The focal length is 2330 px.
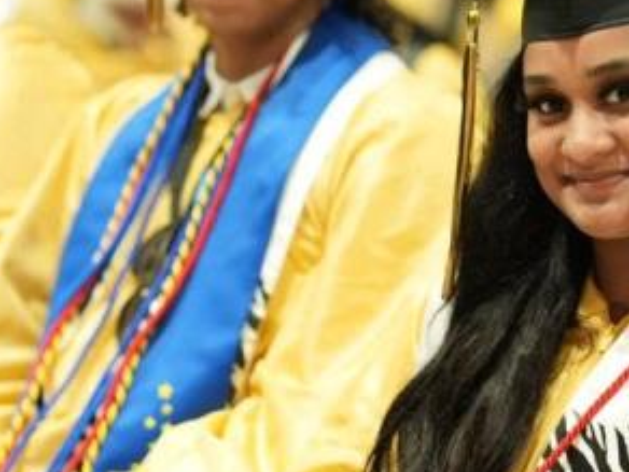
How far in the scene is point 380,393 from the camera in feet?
10.0

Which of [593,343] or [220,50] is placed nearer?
[593,343]

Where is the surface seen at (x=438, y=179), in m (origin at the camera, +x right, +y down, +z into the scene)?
(0.18, -0.08, 3.37)

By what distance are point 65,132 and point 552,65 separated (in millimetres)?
1450

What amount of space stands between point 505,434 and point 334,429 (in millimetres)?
364

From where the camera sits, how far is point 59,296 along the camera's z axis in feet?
12.2

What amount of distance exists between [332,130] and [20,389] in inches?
28.2

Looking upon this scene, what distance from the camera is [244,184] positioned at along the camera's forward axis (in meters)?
3.49

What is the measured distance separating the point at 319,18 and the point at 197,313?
1.75ft

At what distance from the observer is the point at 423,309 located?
10.0 ft

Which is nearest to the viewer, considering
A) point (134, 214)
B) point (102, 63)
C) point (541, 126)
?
point (541, 126)

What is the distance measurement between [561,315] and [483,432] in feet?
0.58

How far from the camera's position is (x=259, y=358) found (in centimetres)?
341

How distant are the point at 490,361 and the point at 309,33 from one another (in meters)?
0.95

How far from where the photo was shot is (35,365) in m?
3.65

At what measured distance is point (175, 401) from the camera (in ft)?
11.2

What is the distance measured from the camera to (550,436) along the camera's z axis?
9.10ft

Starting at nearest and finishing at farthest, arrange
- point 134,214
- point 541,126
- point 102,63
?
point 541,126, point 134,214, point 102,63

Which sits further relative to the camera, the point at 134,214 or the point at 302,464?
the point at 134,214

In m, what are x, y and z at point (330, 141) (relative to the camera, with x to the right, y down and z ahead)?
(0.02, -0.14, 3.43)

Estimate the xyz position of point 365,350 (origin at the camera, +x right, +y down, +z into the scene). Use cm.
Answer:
(7, 16, 325)

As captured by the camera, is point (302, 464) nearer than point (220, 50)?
Yes

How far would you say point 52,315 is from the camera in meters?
3.68
